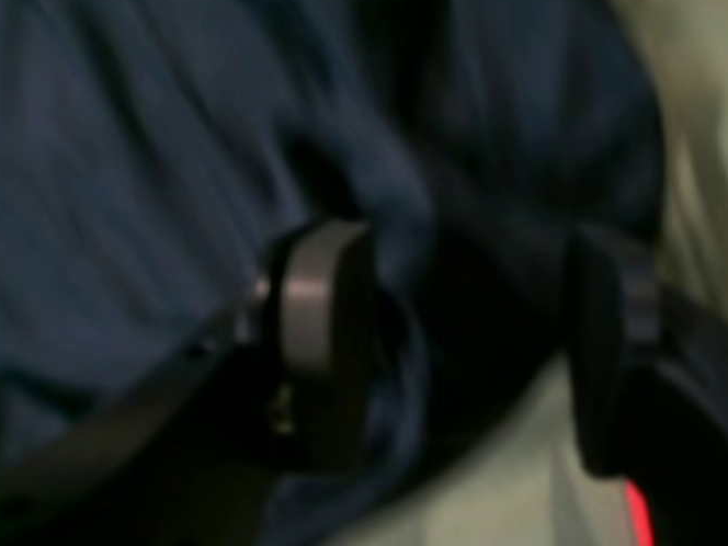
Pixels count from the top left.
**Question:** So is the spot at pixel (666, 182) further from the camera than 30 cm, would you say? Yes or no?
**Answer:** no

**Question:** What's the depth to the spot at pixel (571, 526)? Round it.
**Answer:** 16 cm

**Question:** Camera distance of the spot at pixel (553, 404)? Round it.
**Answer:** 16 cm

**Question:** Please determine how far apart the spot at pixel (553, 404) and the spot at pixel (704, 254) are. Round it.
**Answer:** 6 cm

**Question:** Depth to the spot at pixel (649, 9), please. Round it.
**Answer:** 18 cm

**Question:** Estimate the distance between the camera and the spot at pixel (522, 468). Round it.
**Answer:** 16 cm

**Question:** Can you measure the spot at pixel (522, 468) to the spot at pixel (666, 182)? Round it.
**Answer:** 9 cm

